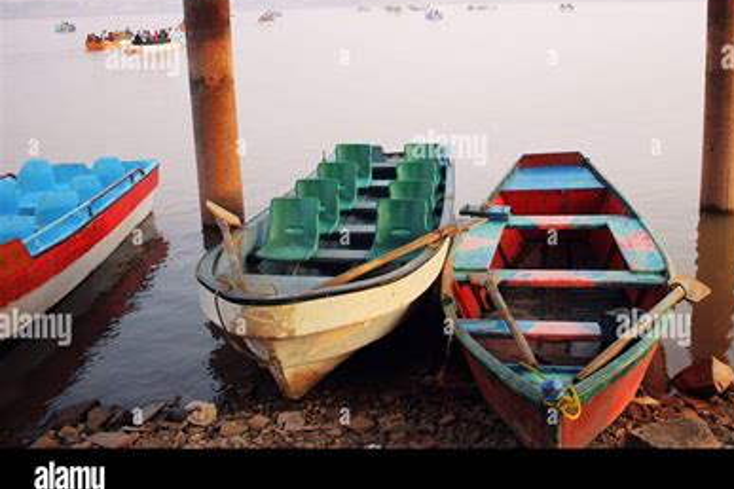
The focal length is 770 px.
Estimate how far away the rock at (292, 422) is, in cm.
850.0
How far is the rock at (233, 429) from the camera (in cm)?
835.9
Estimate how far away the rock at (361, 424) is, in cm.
846.1
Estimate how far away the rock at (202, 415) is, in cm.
865.6
